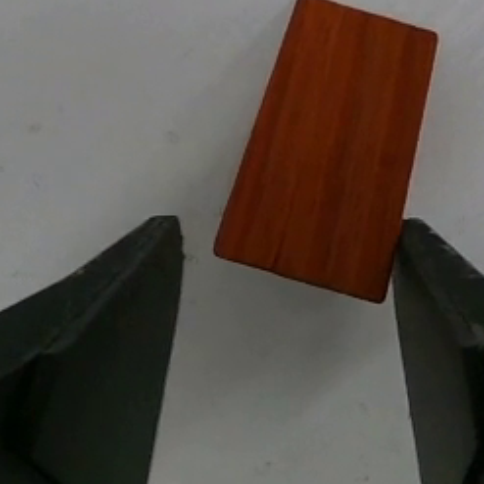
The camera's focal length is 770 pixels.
If this photo were rotated 90 degrees clockwise, would the rectangular wood block at pixel (x=316, y=200) end up nearer the bottom or top?
(A) bottom
(B) top
(A) bottom
Would the horizontal pixel coordinate of the centre be smaller than that of the rectangular wood block at pixel (x=316, y=200)?
(A) no
(B) yes
(B) yes
